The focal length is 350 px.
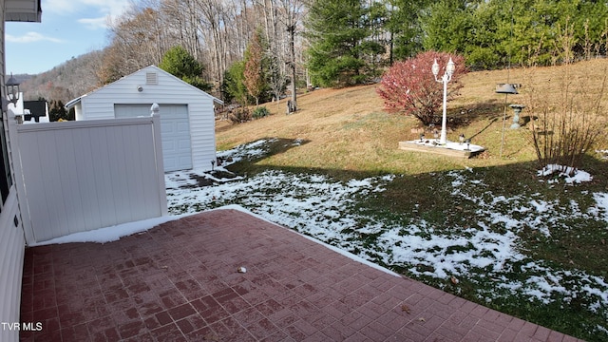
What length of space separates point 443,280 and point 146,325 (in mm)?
2809

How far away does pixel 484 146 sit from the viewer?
792 centimetres

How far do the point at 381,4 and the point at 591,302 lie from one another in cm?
2319

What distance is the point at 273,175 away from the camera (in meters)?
9.28

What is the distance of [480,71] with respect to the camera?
17734 mm

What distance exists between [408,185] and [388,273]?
351cm

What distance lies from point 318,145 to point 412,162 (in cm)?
375

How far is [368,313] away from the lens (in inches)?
106

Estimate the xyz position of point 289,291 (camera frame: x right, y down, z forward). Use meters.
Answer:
(-0.13, 1.03, 3.02)

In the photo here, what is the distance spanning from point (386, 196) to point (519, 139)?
12.4 ft

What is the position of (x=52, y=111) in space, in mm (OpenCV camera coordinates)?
(-20459, -4834, 28578)

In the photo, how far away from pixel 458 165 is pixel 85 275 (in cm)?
661

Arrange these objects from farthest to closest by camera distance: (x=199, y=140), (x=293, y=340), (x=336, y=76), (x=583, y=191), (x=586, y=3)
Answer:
(x=336, y=76)
(x=586, y=3)
(x=199, y=140)
(x=583, y=191)
(x=293, y=340)

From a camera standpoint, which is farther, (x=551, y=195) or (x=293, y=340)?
(x=551, y=195)

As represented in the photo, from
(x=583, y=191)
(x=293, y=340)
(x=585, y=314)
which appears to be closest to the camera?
(x=293, y=340)

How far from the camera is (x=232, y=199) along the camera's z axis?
289 inches

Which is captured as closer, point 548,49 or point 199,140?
point 199,140

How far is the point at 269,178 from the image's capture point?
9047 mm

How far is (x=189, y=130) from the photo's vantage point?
35.1 feet

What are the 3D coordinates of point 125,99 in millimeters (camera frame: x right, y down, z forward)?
(-4892, -1970, 9641)

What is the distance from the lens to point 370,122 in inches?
470

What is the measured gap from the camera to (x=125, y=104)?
970 centimetres

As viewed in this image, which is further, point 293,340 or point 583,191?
point 583,191
